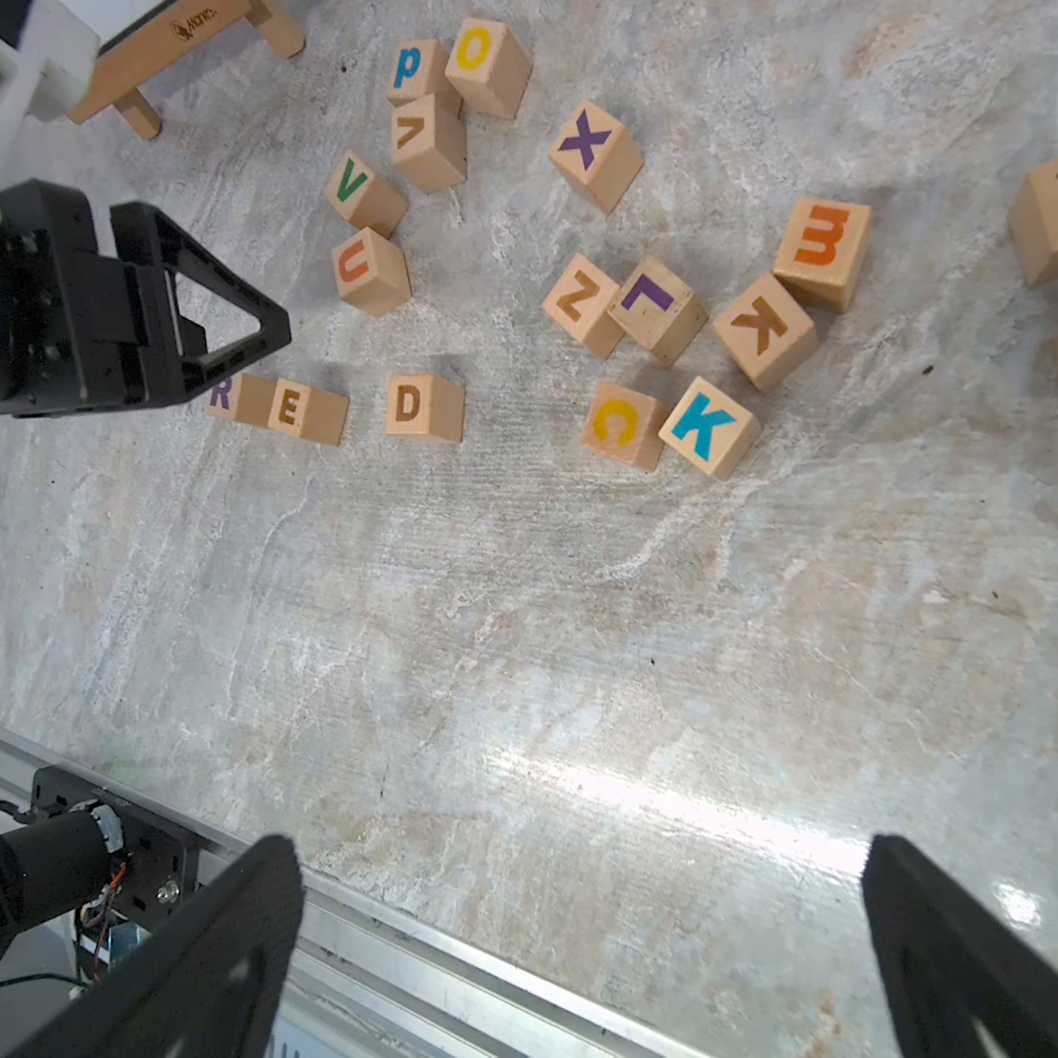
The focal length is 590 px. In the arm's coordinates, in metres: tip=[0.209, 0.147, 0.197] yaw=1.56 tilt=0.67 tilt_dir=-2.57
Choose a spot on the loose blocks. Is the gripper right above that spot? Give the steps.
Loose blocks: at (698, 426)
Going straight down, the gripper lands at: (764, 685)
Offset right in the image ≈ -0.020 m
Offset up in the image ≈ 0.104 m
Image right, in the arm's axes = (cos(yaw), sin(yaw)) = (cos(1.56), sin(1.56)) = (0.011, 1.000)
Image up, in the arm's axes = (-sin(yaw), cos(yaw)) = (-1.000, 0.011)
Move = offset right × image right + offset up × image up = -0.020 × (0.011, 1.000) + 0.104 × (-1.000, 0.011) = (-0.104, -0.019) m
Goal = tip + move = (0.209, 0.147) + (-0.104, -0.019) = (0.105, 0.128) m
Distance to move = √((-0.104)² + (-0.019)²) = 0.106 m
Lined up (within 0.02 m)? 0.106 ≥ 0.02, so no
